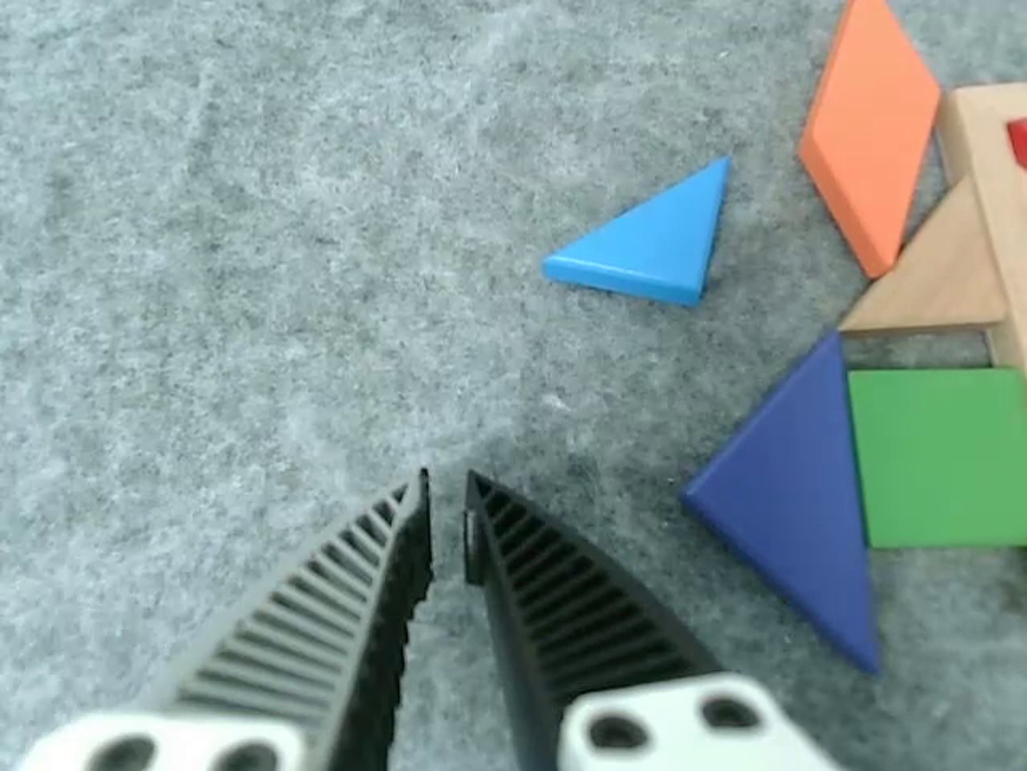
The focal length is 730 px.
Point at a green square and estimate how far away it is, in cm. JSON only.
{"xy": [941, 456], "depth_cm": 14.8}
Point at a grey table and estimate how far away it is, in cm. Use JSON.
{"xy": [194, 243], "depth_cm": 17.1}
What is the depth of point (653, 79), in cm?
17.7
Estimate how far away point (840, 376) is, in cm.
15.1
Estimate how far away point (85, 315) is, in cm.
16.8
